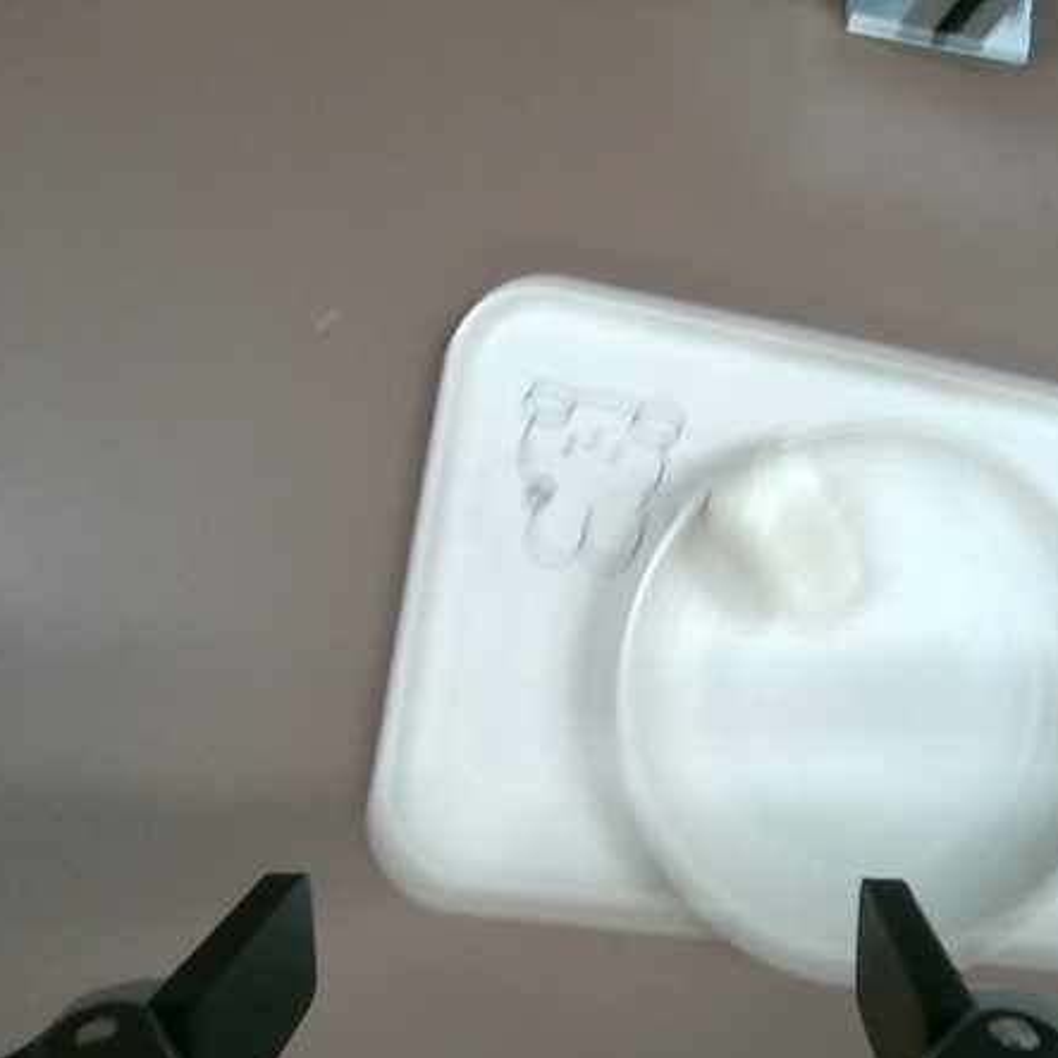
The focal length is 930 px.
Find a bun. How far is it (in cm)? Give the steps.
Pixel: (784, 533)
Edges: (746, 575), (840, 508)
Size in the image = √((840 - 746)² + (575 - 508)²) = 115 px
True size ≈ 3.8 cm
Depth = focal length · true size / size in the image = 930 · 3.8 / 115 = 30.7 cm
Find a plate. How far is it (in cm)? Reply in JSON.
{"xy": [901, 743], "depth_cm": 35.9}
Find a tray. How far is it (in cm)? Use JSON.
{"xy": [500, 717], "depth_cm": 33.2}
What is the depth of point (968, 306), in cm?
37.5
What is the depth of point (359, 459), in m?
0.331
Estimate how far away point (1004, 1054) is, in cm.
10.1
